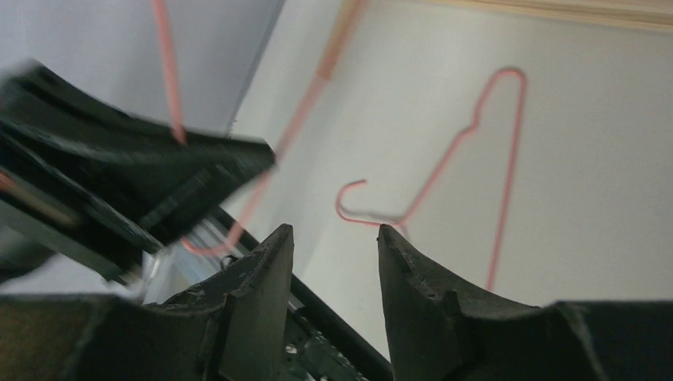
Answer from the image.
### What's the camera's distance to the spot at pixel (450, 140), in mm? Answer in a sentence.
The depth of the spot at pixel (450, 140) is 407 millimetres.

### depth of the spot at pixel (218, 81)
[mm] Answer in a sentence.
From where the picture was taken, the spot at pixel (218, 81) is about 641 millimetres away.

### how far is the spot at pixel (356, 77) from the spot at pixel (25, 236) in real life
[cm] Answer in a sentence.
A straight line from the spot at pixel (25, 236) to the spot at pixel (356, 77) would be 41.7 centimetres long.

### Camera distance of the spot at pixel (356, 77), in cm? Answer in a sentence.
The estimated depth of the spot at pixel (356, 77) from the camera is 48.5 centimetres.

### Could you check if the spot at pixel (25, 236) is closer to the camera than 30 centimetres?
Yep.

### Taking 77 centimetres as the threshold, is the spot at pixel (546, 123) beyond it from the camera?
Nope.

